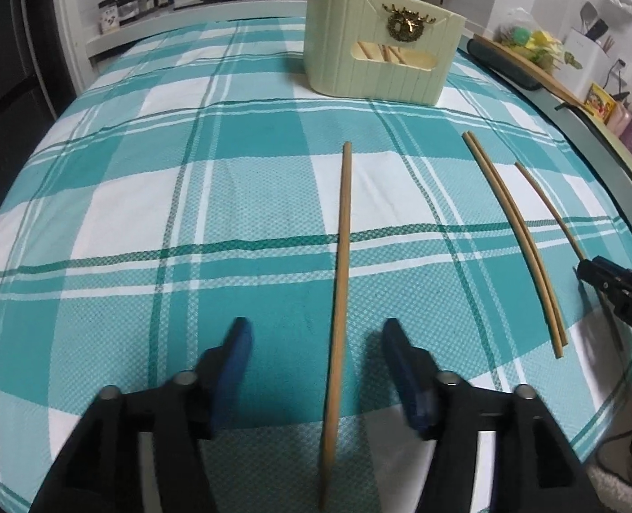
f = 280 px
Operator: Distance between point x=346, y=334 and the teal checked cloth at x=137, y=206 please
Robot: About 6 in
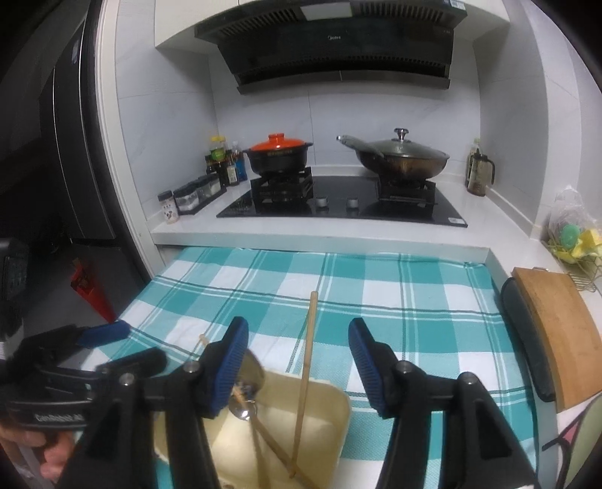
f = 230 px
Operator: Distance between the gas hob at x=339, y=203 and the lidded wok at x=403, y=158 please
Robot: About 9 in
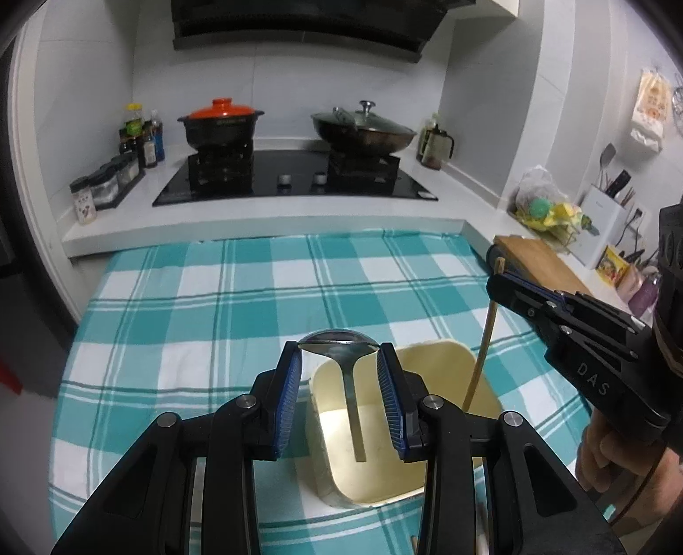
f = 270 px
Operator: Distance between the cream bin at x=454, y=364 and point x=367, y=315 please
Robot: About 8 in
